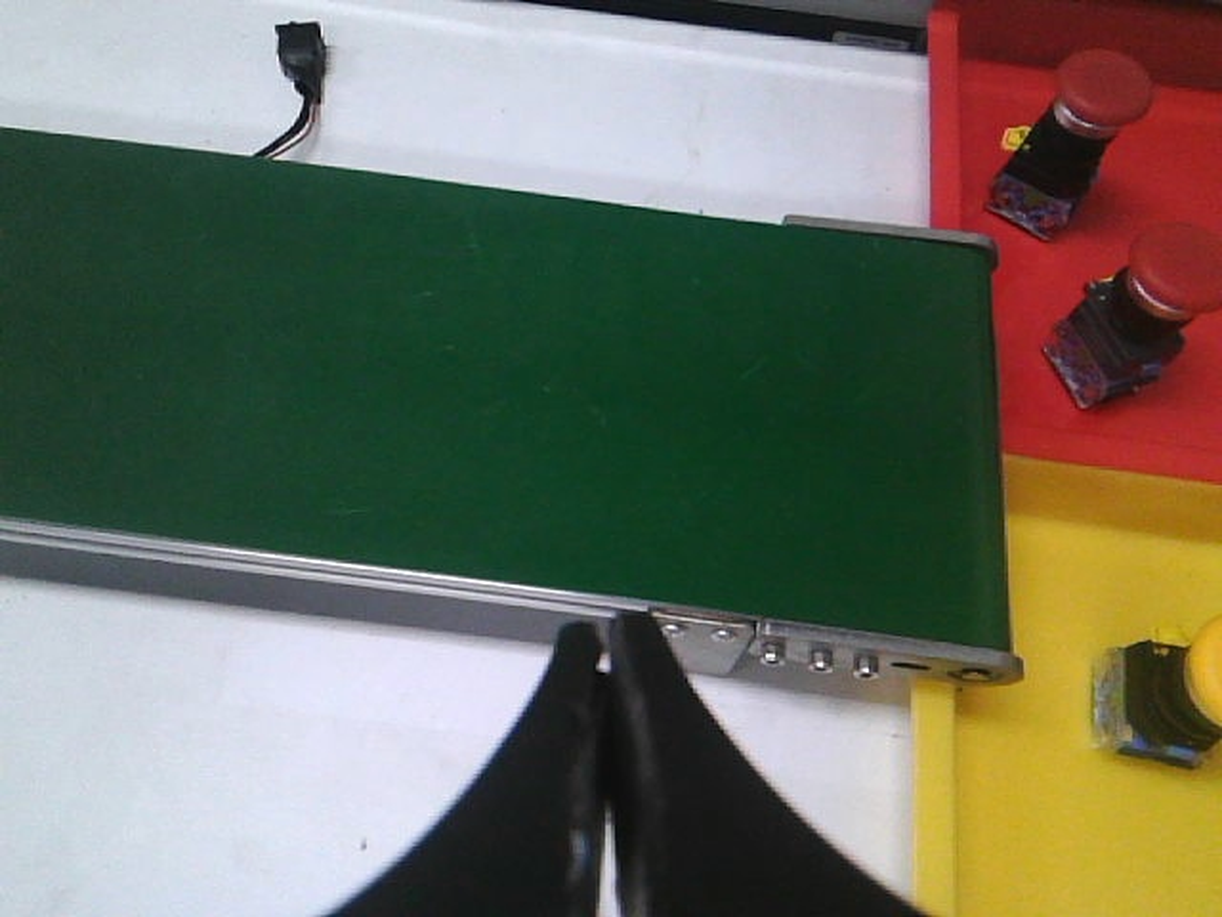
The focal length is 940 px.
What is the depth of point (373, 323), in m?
0.32
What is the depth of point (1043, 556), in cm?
36.4
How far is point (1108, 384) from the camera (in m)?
0.37
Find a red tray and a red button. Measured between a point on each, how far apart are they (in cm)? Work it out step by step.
Red tray: pixel (995, 48), depth: about 46.7 cm
Red button: pixel (1104, 86), depth: about 36.6 cm
Difference in the image plane: about 5.6 cm
Depth difference = 46.7 - 36.6 = 10.1 cm
Straight-line distance = sqrt(difference in the image plane^2 + depth difference^2) = sqrt(5.6^2 + 10.1^2) = 11.5 cm
